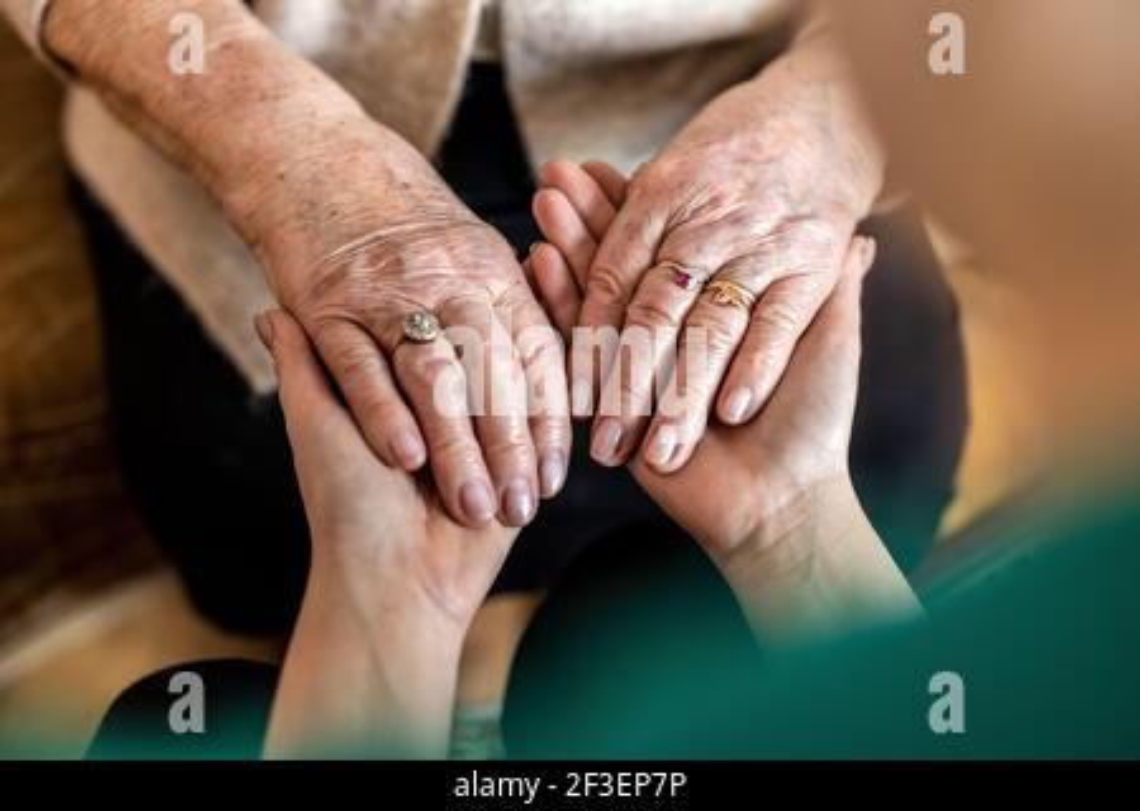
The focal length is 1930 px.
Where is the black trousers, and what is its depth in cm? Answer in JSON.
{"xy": [249, 457], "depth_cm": 78.6}
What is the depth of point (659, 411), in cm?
67.0
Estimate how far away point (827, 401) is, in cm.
69.2
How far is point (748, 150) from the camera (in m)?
0.75
